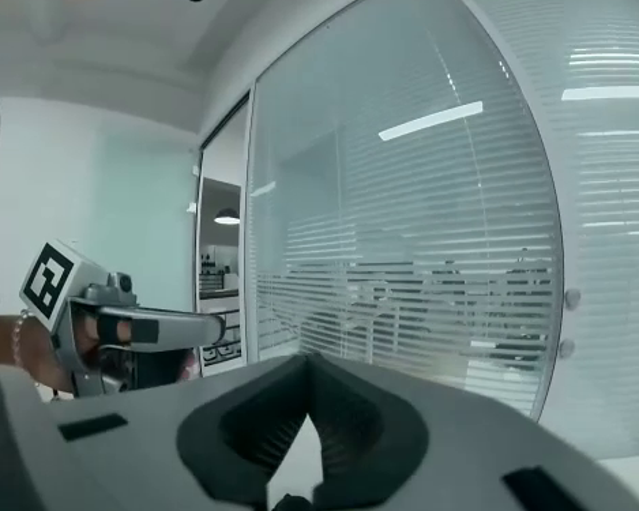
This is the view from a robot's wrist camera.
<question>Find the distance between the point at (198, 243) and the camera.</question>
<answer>162.3 centimetres</answer>
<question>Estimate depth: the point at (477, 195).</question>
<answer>34.7 centimetres</answer>
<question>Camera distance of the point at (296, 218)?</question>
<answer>68.6 centimetres</answer>
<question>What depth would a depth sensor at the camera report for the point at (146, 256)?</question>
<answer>131.5 centimetres</answer>
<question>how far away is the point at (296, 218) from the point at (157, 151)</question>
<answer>165.6 centimetres</answer>
